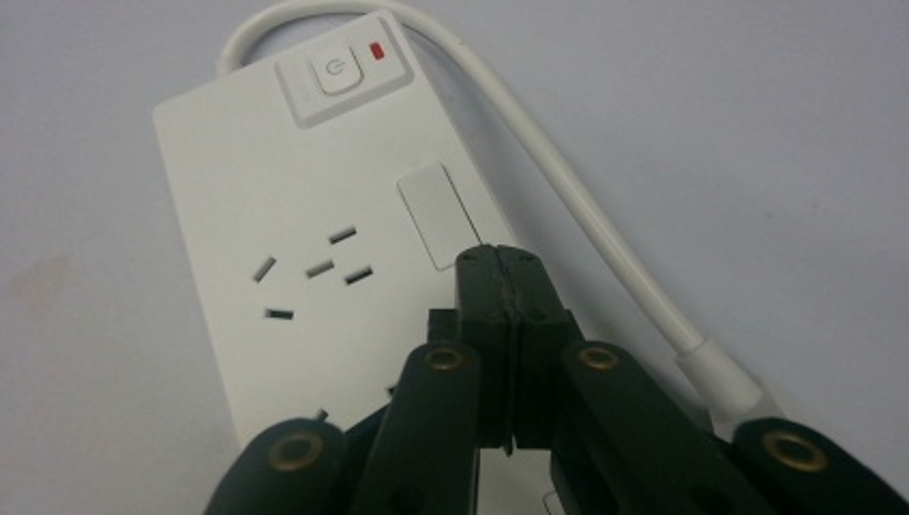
Estimate the distance from the camera to the button at x=339, y=74. No need to be exact. 14 centimetres.
